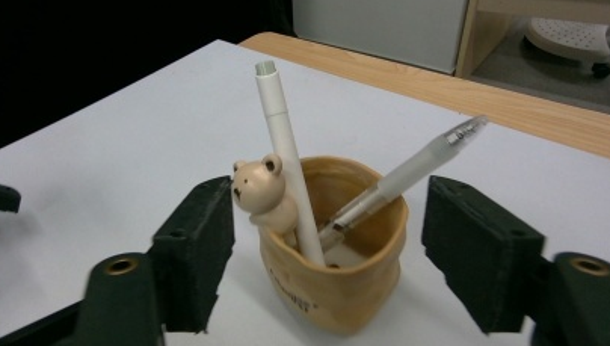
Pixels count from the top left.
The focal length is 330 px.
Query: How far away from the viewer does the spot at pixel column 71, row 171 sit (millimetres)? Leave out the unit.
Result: 343
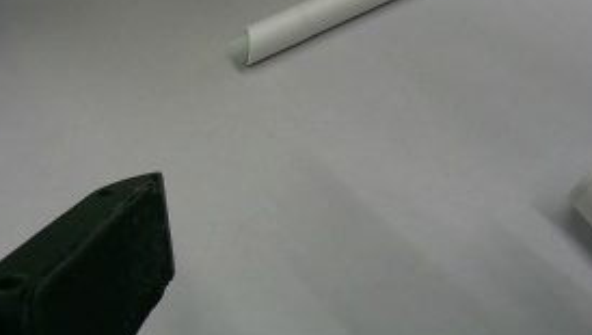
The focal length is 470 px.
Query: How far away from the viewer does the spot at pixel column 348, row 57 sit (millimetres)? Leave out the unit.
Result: 169
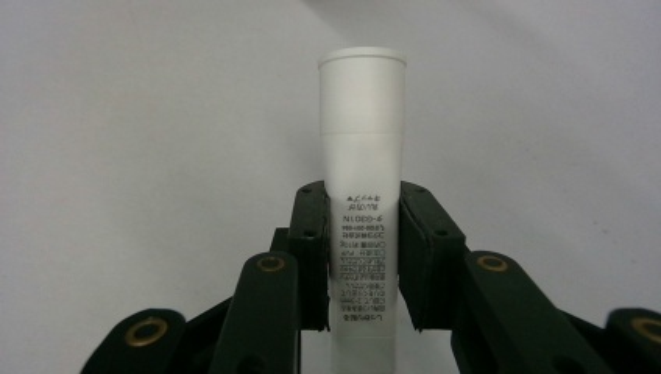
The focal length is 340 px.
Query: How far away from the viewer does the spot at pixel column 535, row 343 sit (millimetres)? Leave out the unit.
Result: 46
